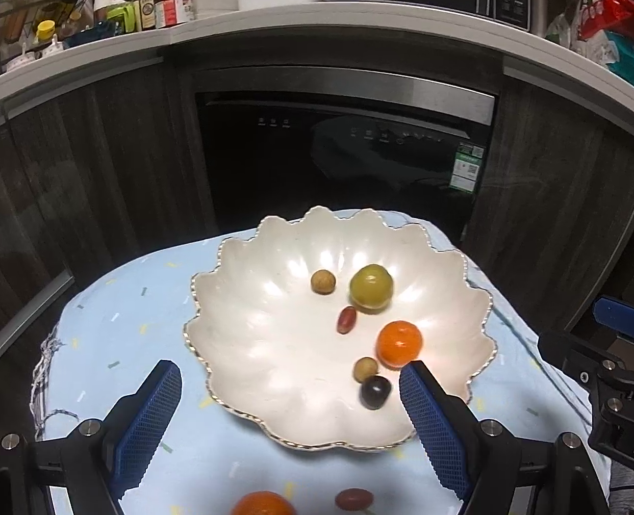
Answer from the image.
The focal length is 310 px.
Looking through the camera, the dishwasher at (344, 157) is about 55.5 cm away.
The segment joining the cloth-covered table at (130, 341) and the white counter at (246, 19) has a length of 53.4 cm.
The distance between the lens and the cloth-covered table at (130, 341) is 29.5 cm.
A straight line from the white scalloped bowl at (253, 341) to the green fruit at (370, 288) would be 12.9 cm long.
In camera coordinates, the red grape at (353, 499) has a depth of 18.1 cm.
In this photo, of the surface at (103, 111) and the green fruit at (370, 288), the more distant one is the surface at (103, 111).
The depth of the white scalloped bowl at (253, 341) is 30.0 cm.
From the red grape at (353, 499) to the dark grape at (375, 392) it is 9.1 cm.
